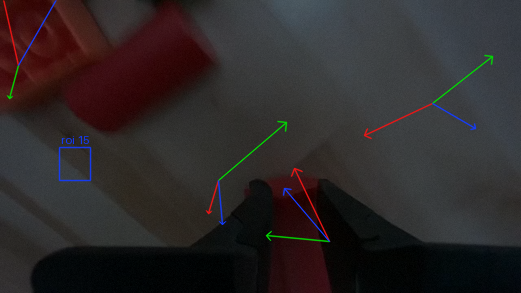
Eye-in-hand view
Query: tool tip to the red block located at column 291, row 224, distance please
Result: My estimate: 1.4 centimetres.
